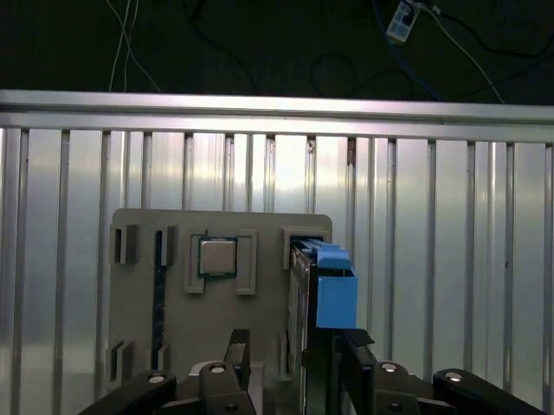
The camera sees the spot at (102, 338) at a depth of 33.1 centimeters.
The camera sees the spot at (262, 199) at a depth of 33.5 centimeters.
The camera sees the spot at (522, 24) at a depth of 120.7 centimeters.
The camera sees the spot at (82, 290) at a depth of 33.0 centimeters.
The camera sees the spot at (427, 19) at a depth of 118.6 centimeters.
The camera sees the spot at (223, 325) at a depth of 32.2 centimeters.
